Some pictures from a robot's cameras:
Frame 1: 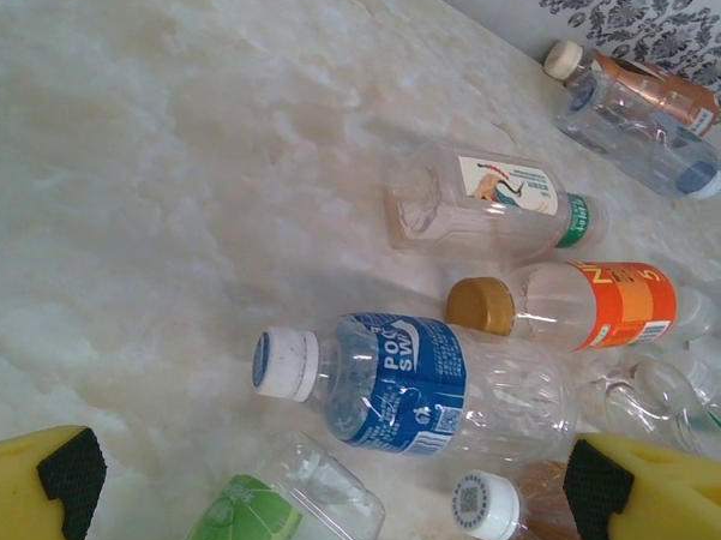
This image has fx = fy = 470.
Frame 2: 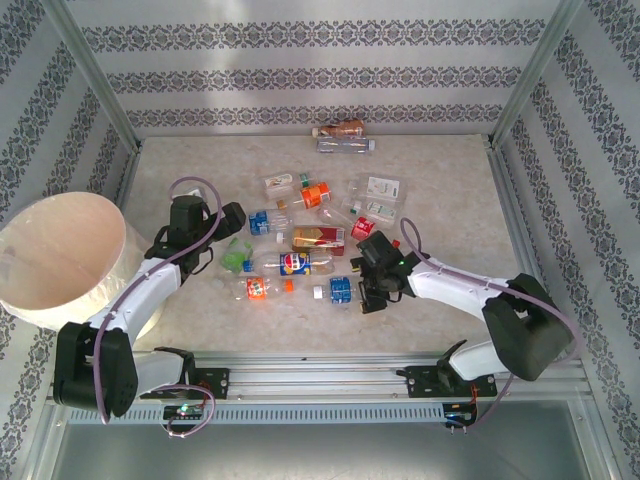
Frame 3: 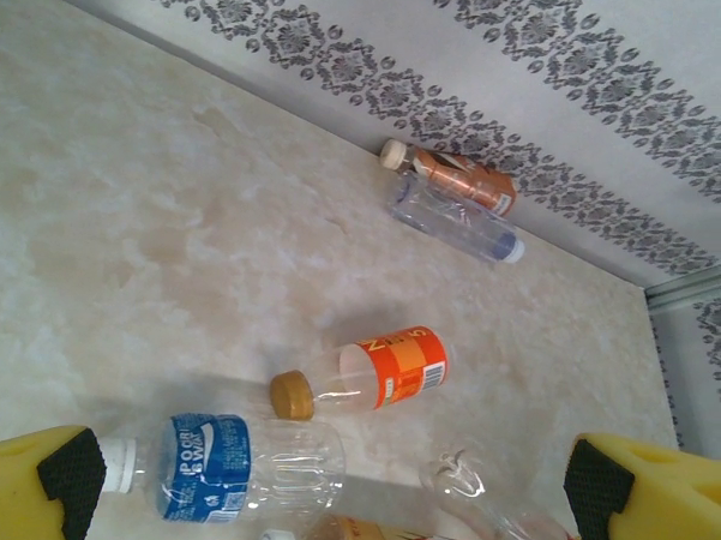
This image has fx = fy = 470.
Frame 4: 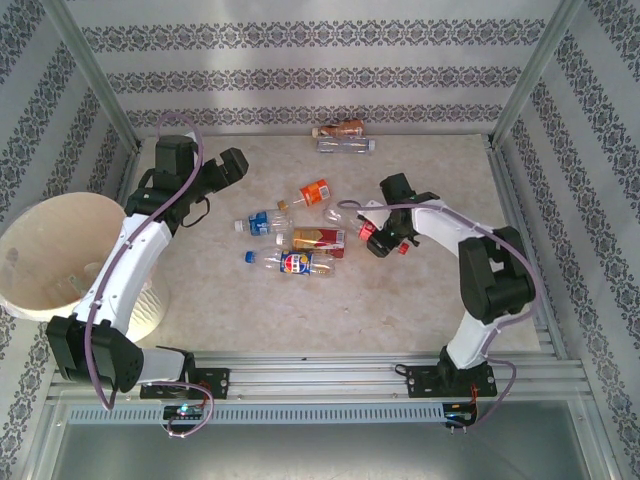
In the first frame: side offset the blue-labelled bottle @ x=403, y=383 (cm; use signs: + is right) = 3.0
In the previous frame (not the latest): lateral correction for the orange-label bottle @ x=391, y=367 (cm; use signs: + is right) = 4.8
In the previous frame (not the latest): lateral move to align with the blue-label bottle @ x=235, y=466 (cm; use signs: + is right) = -6.0
